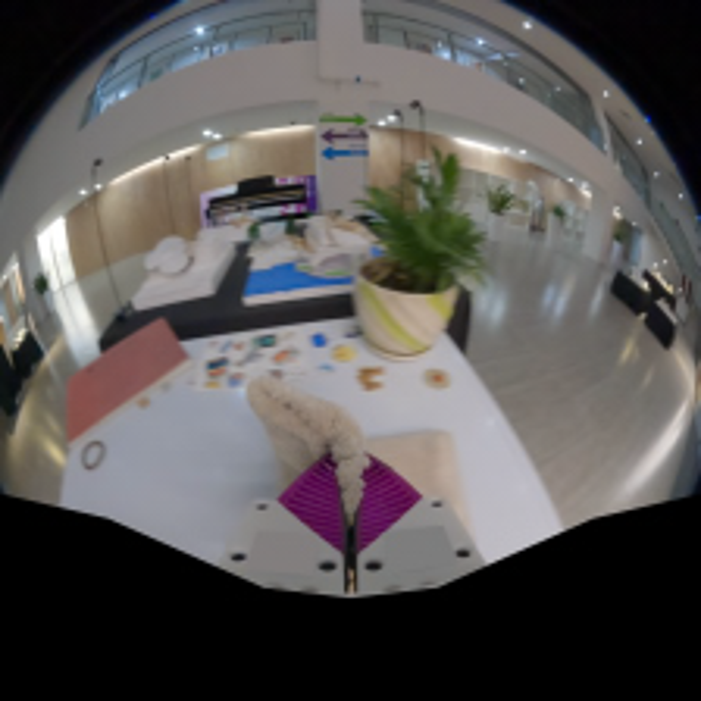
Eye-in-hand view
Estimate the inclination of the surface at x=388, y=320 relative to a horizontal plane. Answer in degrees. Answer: 85°
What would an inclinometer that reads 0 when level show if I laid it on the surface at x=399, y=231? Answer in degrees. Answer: 69°
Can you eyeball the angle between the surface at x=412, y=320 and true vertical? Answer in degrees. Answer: 4°
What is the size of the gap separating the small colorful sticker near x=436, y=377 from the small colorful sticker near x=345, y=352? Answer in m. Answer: 0.131 metres
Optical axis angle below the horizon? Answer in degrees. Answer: 39°
